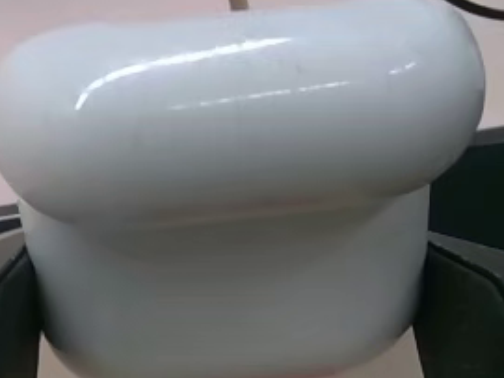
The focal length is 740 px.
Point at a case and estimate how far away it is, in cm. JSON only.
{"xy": [235, 216], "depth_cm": 7.7}
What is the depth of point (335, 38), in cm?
7.1
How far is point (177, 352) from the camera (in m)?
0.091
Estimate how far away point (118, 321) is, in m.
0.089
